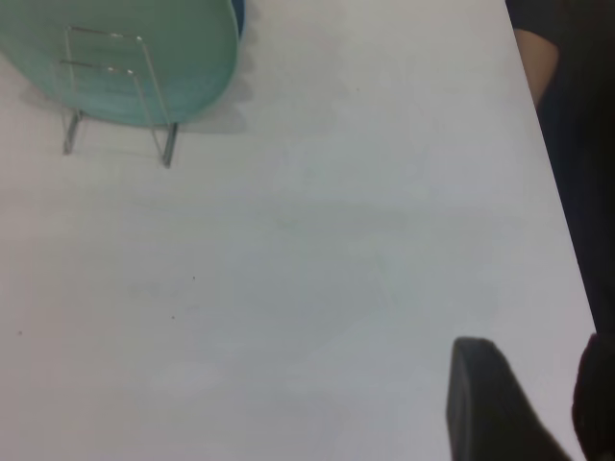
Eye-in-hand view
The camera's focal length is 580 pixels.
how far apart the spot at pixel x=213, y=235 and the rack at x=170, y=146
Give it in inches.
about 3.9 inches

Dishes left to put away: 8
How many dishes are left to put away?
8 dishes

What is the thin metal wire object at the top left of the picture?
Rack

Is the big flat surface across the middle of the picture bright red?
No, it's white.

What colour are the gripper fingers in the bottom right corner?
Black

